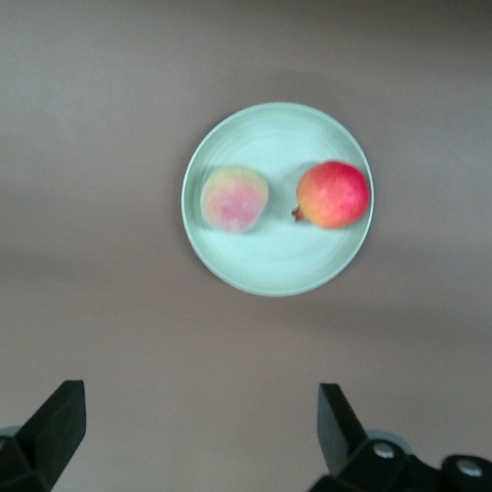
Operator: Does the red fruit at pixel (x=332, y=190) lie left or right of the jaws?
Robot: Right
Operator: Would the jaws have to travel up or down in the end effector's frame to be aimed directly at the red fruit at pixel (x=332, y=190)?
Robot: Up
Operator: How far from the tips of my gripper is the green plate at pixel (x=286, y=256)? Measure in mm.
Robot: Approximately 351 mm
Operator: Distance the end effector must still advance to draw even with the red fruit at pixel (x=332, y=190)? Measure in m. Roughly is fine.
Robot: Approximately 0.26 m
